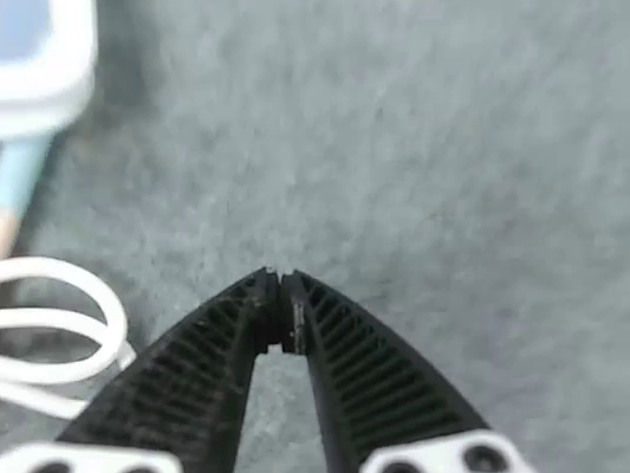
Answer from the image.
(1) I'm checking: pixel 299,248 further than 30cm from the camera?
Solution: no
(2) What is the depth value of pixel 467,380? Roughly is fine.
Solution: about 20cm
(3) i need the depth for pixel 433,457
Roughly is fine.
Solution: about 8cm
